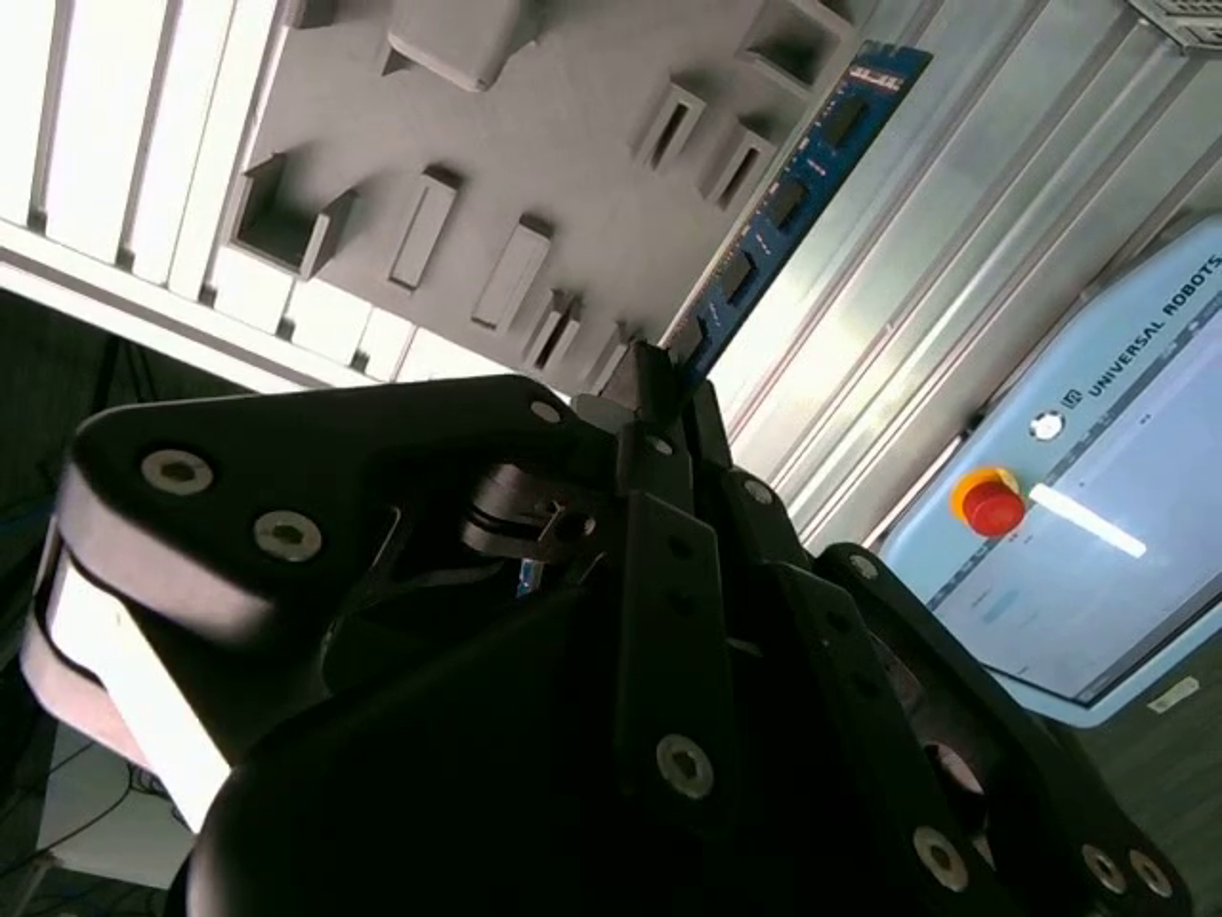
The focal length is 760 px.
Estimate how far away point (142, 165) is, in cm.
34.2
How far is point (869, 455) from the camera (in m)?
0.43
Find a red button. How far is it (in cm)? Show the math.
Pixel: (995, 511)
Edge pixels: (971, 489), (1013, 530)
Apparent size = sqrt((1013 - 971)^2 + (530 - 489)^2) = 59 px
Real size: about 3.1 cm
Depth = focal length * real size / apparent size = 760 * 3.1 / 59 = 39.9 cm
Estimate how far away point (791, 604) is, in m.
0.10
